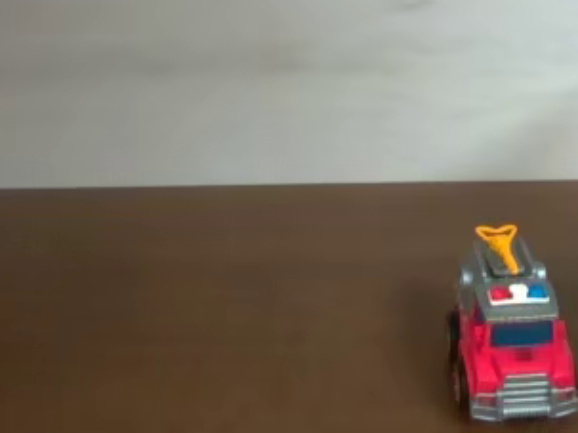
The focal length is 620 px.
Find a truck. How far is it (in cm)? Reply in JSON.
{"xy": [510, 353], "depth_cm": 32.6}
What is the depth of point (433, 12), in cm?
55.2
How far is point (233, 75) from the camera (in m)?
0.597
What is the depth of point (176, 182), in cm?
66.0
